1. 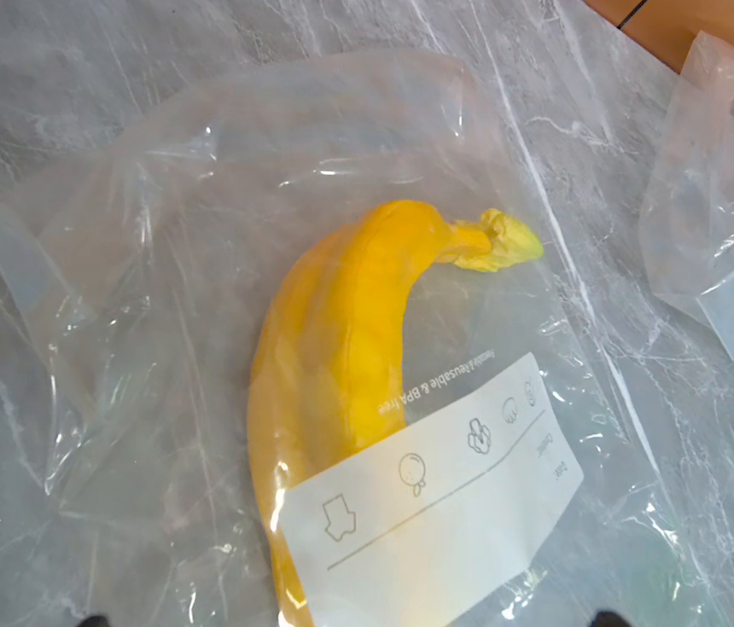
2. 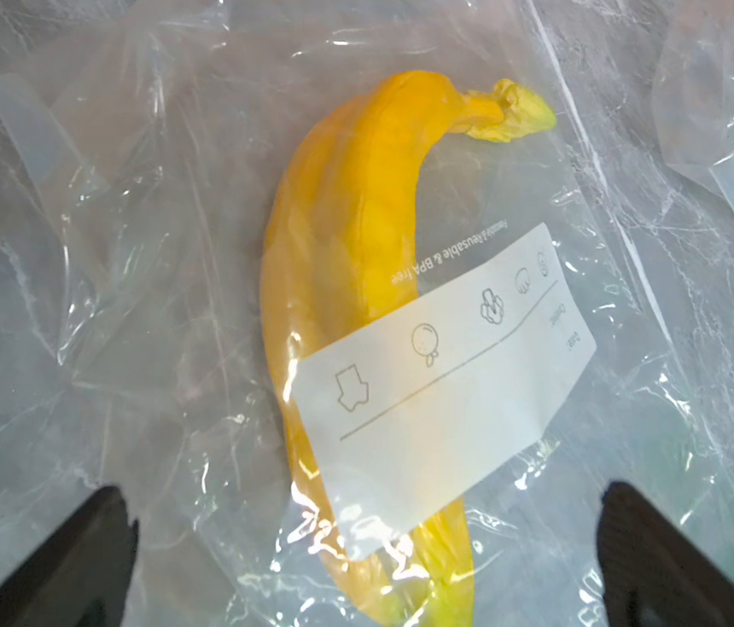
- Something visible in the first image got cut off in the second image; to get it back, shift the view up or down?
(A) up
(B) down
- A
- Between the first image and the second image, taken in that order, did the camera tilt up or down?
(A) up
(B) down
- B
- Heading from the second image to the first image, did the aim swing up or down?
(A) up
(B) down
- A
